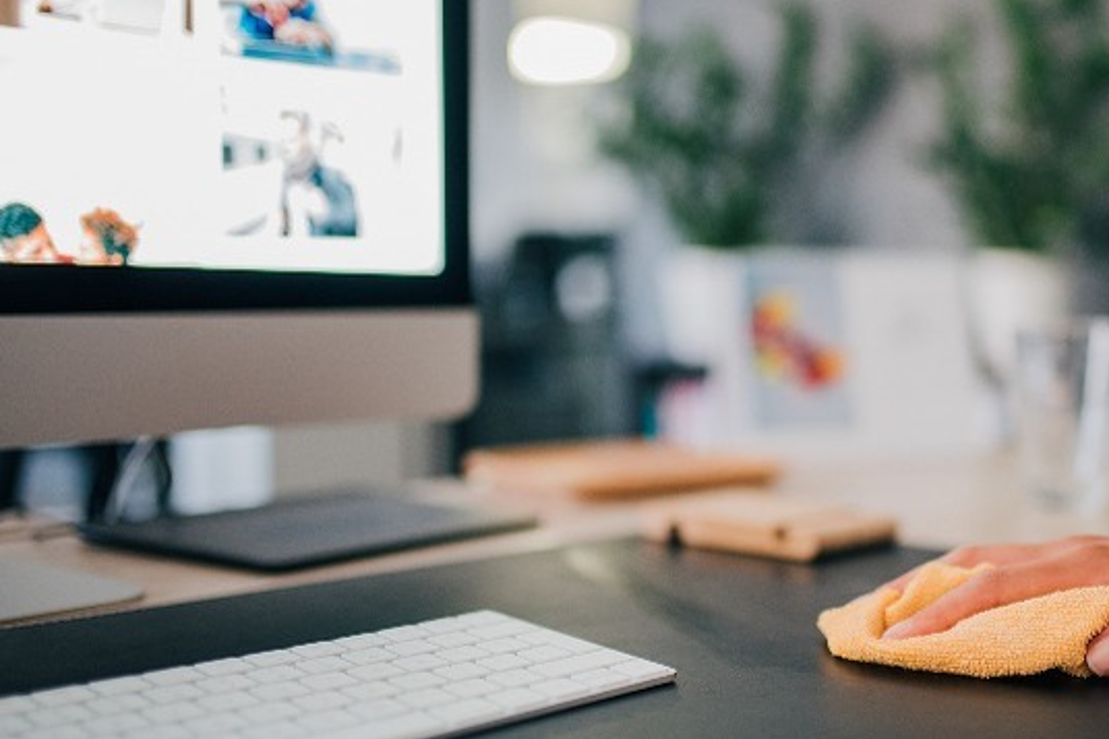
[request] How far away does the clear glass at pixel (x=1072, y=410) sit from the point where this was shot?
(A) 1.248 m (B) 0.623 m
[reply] (A) 1.248 m
